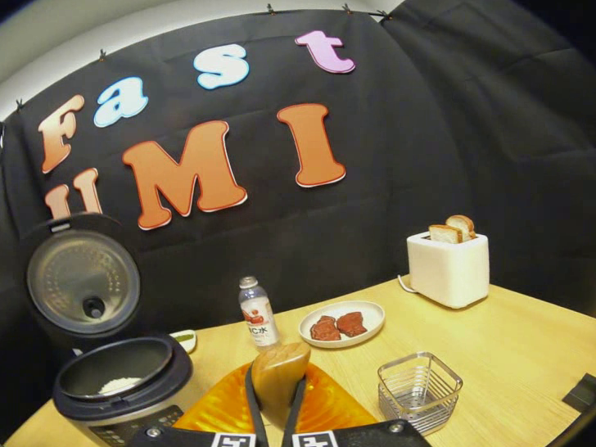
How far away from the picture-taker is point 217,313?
0.79 meters

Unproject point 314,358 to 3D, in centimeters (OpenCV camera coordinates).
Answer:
(4.1, 31.2, 47.6)

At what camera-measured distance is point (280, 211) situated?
80.4cm

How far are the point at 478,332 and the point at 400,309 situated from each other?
24.2cm

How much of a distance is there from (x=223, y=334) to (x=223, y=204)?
44.7 centimetres

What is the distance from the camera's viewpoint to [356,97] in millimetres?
818

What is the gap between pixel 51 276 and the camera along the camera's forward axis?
263 mm

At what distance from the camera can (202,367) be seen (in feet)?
1.65

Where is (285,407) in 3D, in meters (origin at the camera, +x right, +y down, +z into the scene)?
(-0.003, 0.098, 0.096)

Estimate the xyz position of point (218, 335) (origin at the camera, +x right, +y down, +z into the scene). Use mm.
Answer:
(-233, 376, 690)

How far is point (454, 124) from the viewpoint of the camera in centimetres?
81.2

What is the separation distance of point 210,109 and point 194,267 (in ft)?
1.92

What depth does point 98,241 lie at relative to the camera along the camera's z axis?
318 mm

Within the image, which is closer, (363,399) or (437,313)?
(363,399)

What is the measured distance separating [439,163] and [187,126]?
0.89 metres

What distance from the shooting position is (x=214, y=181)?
0.76m

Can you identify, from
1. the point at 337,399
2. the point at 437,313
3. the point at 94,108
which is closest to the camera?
the point at 337,399

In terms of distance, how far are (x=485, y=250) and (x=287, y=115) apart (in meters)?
0.71

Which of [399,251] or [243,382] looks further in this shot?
[399,251]

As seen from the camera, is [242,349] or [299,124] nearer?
[242,349]

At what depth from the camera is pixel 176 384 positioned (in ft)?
0.74

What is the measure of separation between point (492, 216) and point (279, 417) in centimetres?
98.4

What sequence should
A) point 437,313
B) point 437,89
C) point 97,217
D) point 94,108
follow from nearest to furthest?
1. point 97,217
2. point 437,313
3. point 94,108
4. point 437,89
